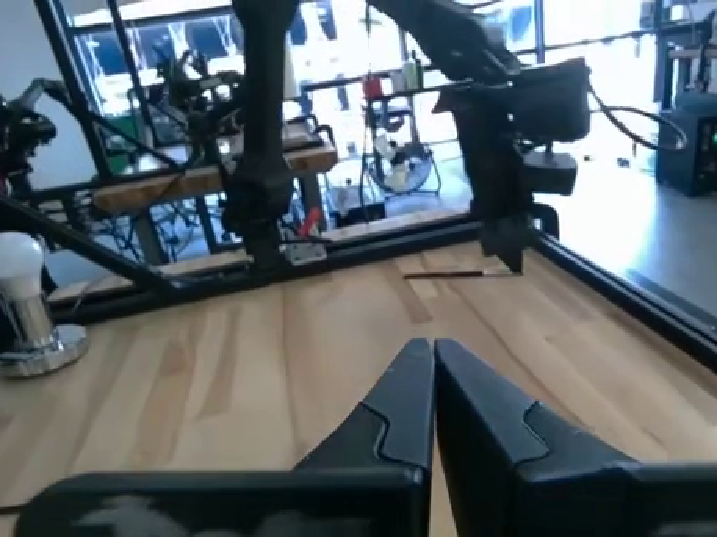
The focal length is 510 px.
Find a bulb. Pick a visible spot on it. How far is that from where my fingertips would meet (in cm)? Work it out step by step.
Where the fingertips would meet: pixel (441, 365), depth ≈ 10.9 cm
Bulb: pixel (13, 255), depth ≈ 54.5 cm
Ahead = object depth − fingertip depth = 54.5 − 10.9 = 43.6 cm
Right of the fingertips ≈ -42.0 cm
Down from the fingertips ≈ -4.3 cm
Straight-line distance = √(ahead² + right² + down²) = √(43.6² + (-42.0)² + (-4.3)²) = 60.7 cm
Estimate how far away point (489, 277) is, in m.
0.641
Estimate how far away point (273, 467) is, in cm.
39.2
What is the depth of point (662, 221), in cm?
296.5
